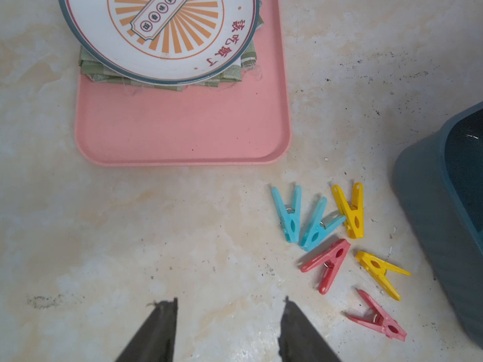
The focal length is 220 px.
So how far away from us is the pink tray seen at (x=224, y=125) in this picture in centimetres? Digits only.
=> 24.2
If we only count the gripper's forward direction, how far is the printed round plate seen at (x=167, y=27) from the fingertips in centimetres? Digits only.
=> 21.9
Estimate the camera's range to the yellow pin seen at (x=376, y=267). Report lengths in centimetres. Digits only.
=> 22.5
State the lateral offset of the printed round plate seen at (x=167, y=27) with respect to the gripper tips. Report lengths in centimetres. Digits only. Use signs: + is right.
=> -5.6
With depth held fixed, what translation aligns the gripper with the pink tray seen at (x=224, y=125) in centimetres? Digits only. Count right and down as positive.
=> [0.6, -2.9]
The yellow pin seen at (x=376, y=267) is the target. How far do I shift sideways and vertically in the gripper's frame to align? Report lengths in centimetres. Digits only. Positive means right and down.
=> [15.9, 8.7]
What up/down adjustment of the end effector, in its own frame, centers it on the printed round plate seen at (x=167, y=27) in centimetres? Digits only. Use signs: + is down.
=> -11.7
